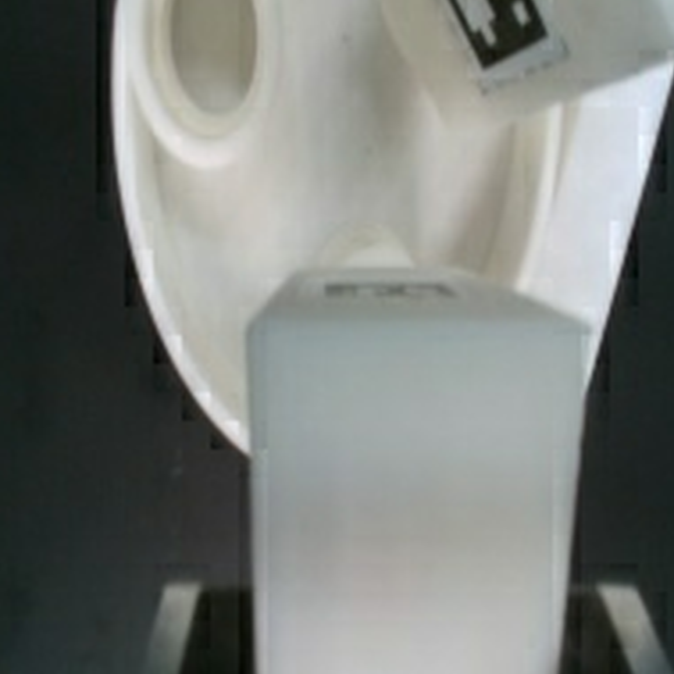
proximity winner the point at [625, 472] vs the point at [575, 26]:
the point at [575, 26]
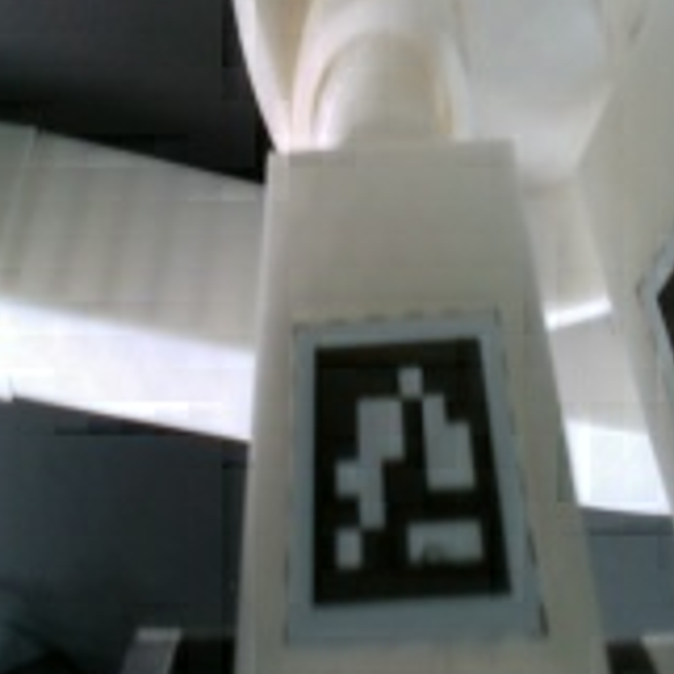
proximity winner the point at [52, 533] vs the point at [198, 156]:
the point at [198, 156]
